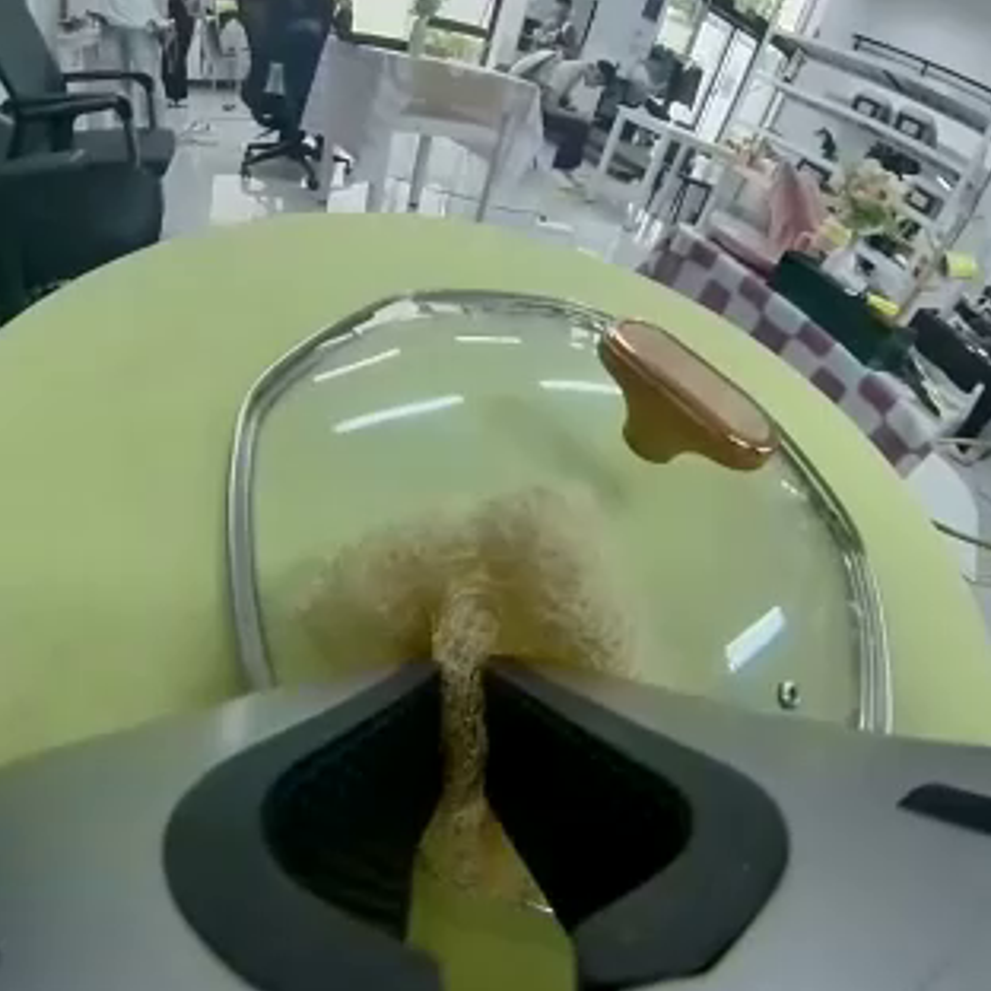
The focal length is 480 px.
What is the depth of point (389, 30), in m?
4.042
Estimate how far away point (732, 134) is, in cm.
406.9
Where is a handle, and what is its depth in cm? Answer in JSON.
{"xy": [687, 404], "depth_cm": 14.8}
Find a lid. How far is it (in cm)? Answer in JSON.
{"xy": [554, 462], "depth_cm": 21.4}
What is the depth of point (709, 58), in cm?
401.0
